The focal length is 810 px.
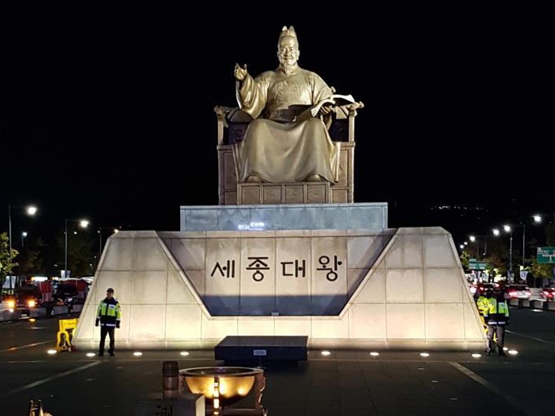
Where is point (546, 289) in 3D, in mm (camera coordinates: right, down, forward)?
(16417, 4954, 49632)

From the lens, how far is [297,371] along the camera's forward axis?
12.2m

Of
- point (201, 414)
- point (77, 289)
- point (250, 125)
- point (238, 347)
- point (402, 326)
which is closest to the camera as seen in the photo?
point (201, 414)

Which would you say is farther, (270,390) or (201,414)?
(270,390)

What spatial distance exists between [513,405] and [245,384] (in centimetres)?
392

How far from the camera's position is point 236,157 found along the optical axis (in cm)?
1832

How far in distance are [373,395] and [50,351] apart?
317 inches

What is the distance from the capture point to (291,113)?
19.3 meters

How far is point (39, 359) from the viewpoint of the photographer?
1435 centimetres

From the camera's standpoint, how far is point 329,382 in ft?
36.1

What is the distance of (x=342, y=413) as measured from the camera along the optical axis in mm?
8740

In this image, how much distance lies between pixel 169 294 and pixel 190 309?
522mm

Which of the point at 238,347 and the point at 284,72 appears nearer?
the point at 238,347

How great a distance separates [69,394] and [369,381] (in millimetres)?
3984

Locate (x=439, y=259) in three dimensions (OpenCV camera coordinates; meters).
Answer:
(3.03, 0.97, 15.25)

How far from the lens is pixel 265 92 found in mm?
19423

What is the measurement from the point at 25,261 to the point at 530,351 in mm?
46848

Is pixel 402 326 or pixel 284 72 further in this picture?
pixel 284 72

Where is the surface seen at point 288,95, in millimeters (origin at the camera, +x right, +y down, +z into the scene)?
(265, -2671, 19374)

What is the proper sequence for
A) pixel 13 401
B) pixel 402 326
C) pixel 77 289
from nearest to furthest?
pixel 13 401 < pixel 402 326 < pixel 77 289

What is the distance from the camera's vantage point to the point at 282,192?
17.4 meters

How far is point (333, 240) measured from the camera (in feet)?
52.1

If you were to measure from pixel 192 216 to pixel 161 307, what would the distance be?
222 cm
